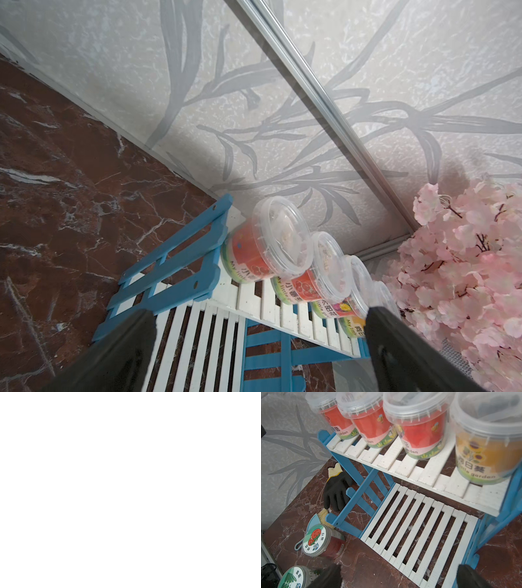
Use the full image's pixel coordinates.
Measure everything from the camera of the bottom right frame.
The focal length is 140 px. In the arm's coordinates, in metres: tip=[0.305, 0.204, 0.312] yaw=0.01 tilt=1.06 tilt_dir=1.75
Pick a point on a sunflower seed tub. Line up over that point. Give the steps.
Sunflower seed tub: at (504, 430)
Where the gripper would land: (434, 582)
Gap right in the image ≈ 0.076 m
Gap up in the image ≈ 0.062 m
Image right, in the arm's axes = (cos(yaw), sin(yaw)) = (cos(0.01), sin(0.01)) = (1.000, 0.010)
Image up, in the arm's axes = (-sin(yaw), cos(yaw)) = (-0.010, 1.000)
Move = gap right * image right + gap up * image up = 0.076 * (1.000, 0.010) + 0.062 * (-0.010, 1.000) = (0.075, 0.063) m
Goal = tip + move = (0.305, 0.204) + (0.075, 0.063) = (0.380, 0.267) m
Distance to move = sqrt(0.075^2 + 0.063^2) = 0.098 m
Lined up before the move (within 0.02 m)? 0.098 >= 0.02, so no
